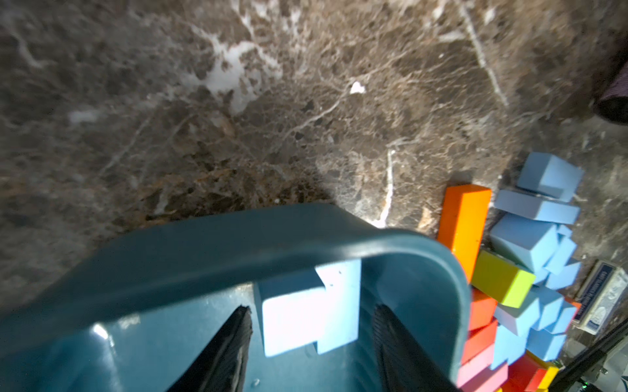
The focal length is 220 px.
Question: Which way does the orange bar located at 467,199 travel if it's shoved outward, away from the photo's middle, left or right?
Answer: right

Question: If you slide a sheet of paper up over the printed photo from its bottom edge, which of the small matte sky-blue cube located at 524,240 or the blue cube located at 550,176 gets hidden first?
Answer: the small matte sky-blue cube

